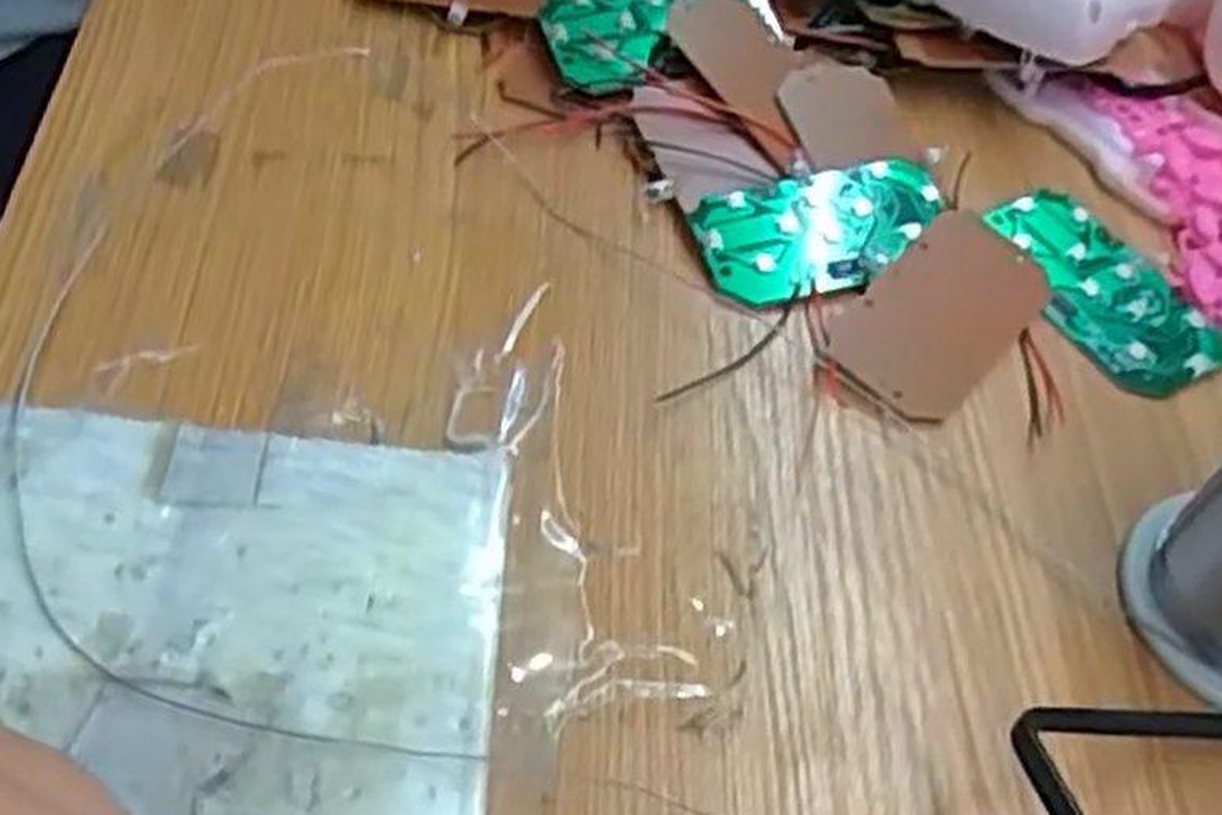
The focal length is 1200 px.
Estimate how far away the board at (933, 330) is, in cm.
32.3
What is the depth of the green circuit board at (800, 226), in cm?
33.3
